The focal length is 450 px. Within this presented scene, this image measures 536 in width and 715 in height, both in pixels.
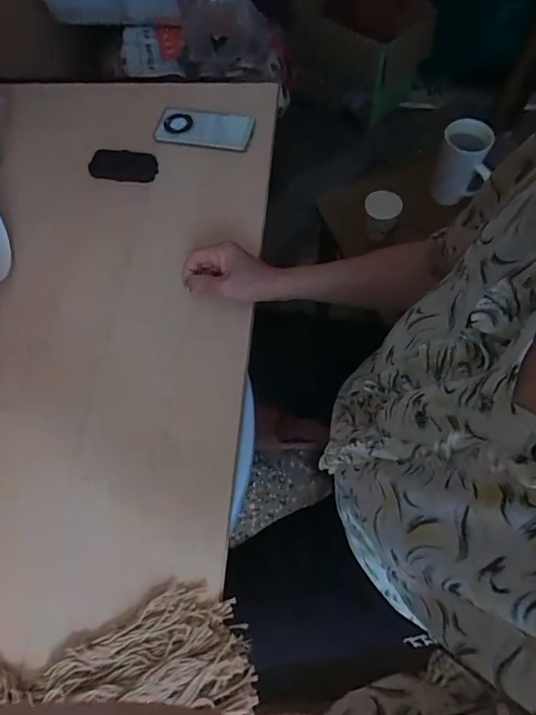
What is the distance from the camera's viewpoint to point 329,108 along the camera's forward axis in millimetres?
1732

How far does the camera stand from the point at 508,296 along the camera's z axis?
0.275m

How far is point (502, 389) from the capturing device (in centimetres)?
26.1

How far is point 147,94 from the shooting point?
2.773ft

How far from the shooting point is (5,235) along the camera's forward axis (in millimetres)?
667

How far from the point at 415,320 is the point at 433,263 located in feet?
0.607

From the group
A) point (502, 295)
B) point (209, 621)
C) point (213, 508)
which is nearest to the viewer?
point (502, 295)

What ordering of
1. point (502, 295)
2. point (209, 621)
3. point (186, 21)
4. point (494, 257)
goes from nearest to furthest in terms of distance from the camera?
1. point (502, 295)
2. point (494, 257)
3. point (209, 621)
4. point (186, 21)

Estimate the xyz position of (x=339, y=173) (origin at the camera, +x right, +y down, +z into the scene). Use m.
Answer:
(0.306, -0.787, 1.924)

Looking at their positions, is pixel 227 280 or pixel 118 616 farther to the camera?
pixel 227 280

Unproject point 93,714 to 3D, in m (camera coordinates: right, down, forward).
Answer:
(-0.103, 0.210, 0.265)

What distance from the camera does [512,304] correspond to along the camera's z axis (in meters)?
0.272

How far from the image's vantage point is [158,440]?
55.2 centimetres

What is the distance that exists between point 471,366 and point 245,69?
1.172m

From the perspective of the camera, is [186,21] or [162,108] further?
[186,21]

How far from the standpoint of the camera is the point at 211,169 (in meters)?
0.808

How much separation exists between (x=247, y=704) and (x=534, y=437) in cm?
39.5

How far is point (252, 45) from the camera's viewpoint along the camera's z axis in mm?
1076

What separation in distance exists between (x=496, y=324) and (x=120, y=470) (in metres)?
0.443

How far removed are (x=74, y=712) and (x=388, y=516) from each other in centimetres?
22.6

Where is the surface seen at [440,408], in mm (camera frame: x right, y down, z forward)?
(118, 35, 307)

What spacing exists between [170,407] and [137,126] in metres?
0.529
